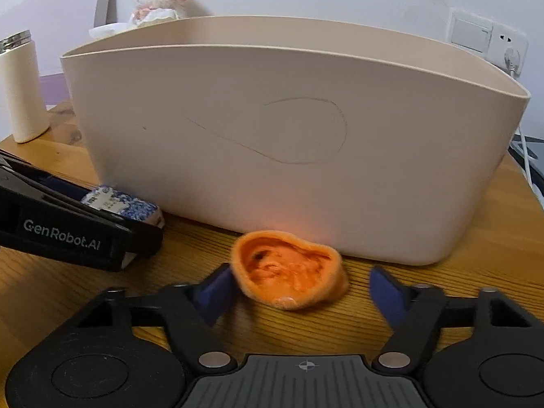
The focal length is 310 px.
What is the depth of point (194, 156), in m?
0.148
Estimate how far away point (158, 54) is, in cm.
11.2
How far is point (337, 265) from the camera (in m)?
0.151
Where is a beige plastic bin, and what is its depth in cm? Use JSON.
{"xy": [365, 141], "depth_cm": 12.1}
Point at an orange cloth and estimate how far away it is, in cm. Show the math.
Location: (282, 270)
Endpoints: (231, 252), (345, 291)
Span in pixels = sqrt((345 - 231)^2 + (291 - 252)^2) = 120 px
True span ≈ 6.3 cm
Distance = focal length * true span / span in pixels = 310 * 6.3 / 120 = 16.3 cm
